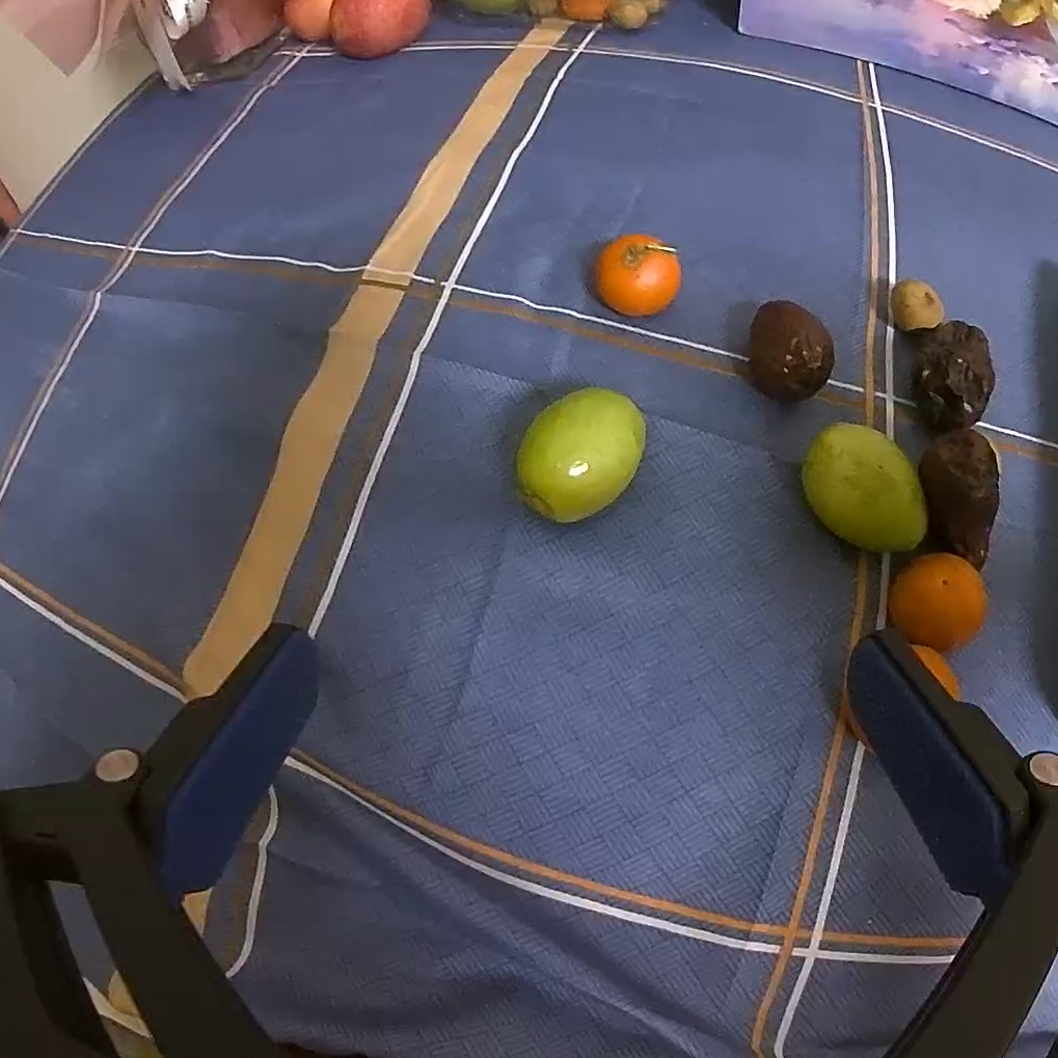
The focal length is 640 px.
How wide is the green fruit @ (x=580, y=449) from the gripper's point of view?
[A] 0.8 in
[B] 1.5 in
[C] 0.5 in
[B] 1.5 in
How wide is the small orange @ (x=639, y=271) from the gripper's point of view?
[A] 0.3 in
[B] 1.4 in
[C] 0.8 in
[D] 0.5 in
[B] 1.4 in
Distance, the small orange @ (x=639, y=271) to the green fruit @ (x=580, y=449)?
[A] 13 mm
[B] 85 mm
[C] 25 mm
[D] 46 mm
[B] 85 mm
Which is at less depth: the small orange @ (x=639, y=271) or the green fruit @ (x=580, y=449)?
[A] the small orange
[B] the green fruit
[B] the green fruit
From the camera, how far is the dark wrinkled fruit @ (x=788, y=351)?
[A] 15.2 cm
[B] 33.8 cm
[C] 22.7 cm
[C] 22.7 cm
